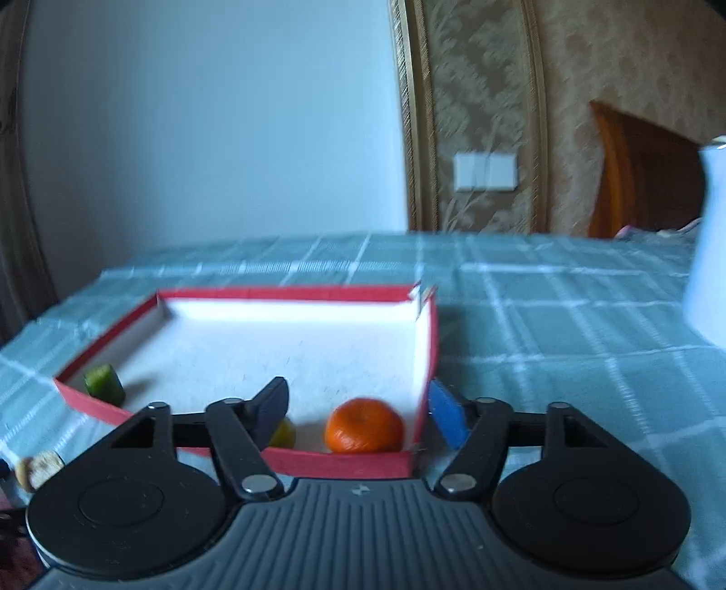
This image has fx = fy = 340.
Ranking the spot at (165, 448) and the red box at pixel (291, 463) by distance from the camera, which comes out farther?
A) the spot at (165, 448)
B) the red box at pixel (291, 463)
B
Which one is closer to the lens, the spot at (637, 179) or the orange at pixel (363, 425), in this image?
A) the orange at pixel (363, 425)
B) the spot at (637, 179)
A
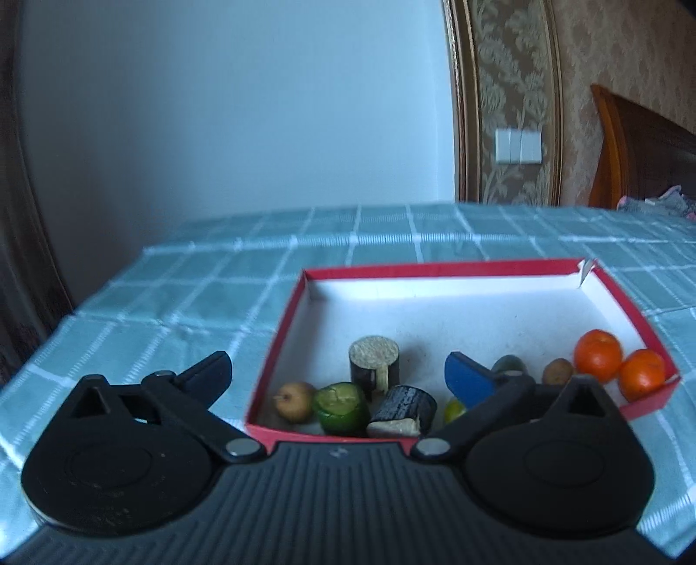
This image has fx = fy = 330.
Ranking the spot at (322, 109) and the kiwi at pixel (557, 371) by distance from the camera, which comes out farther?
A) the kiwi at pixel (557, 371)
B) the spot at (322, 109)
B
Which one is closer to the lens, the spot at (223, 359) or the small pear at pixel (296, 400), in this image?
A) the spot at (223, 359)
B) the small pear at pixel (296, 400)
A
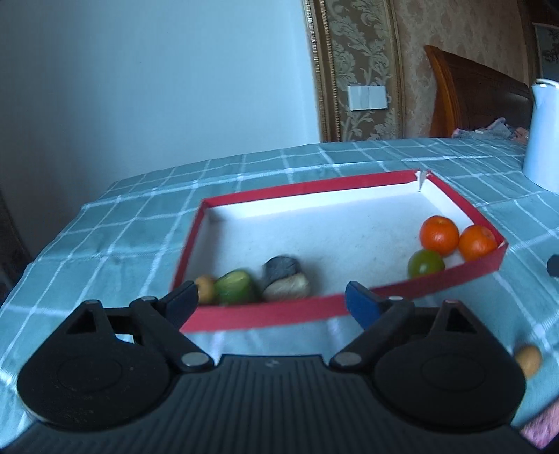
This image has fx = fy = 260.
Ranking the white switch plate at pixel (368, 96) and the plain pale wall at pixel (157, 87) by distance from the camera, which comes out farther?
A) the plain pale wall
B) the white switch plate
B
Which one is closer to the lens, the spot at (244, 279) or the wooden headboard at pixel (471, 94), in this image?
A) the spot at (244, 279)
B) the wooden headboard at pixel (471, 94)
A
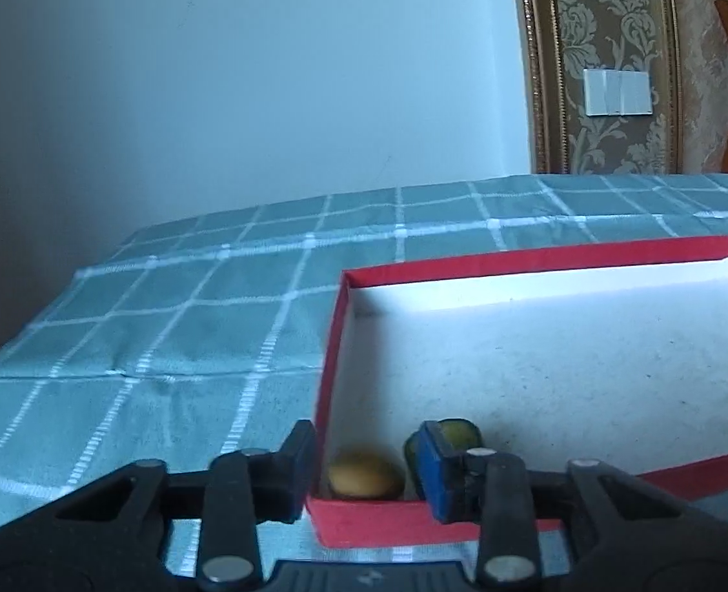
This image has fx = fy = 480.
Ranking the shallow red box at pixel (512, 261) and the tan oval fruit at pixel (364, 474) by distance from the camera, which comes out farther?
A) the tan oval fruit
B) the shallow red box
B
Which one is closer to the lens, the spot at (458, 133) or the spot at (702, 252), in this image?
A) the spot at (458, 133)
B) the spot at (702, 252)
B
